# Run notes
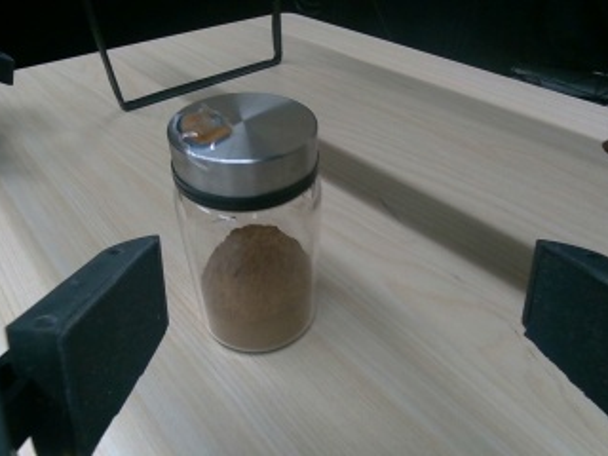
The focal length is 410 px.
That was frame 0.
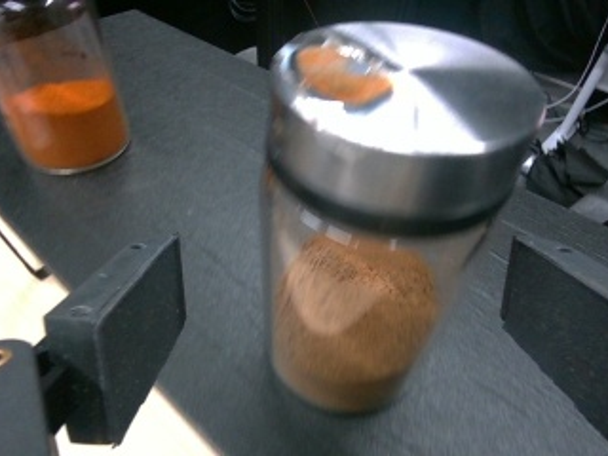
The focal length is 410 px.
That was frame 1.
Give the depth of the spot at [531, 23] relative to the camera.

Roughly 189.1 cm.

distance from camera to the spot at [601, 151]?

Approximately 232.4 cm.

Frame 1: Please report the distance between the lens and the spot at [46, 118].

Around 18.5 cm.

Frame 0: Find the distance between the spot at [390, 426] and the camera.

Its depth is about 15.9 cm.

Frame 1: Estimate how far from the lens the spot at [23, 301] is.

Roughly 41.2 cm from the viewpoint.

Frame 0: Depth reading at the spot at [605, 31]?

Maybe 183.5 cm.

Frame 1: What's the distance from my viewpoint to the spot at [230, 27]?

Around 149.3 cm.

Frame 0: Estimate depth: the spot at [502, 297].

Depth: 21.1 cm.

